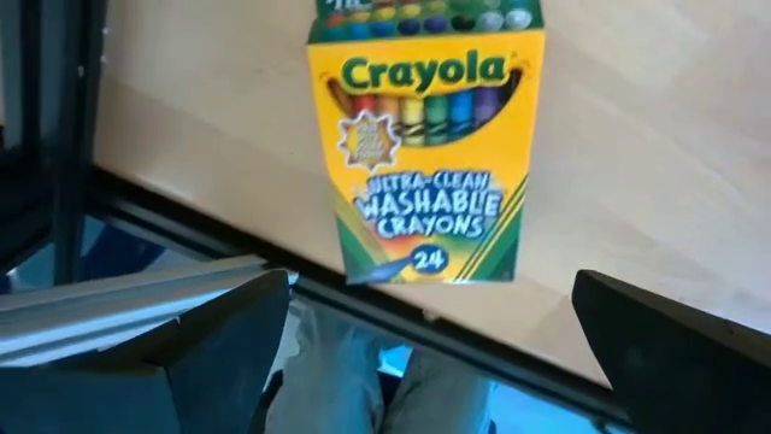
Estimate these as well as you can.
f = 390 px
> Does the green-yellow crayon box at <421, 144> lie closer than 1 in to the tips of the claw?
No.
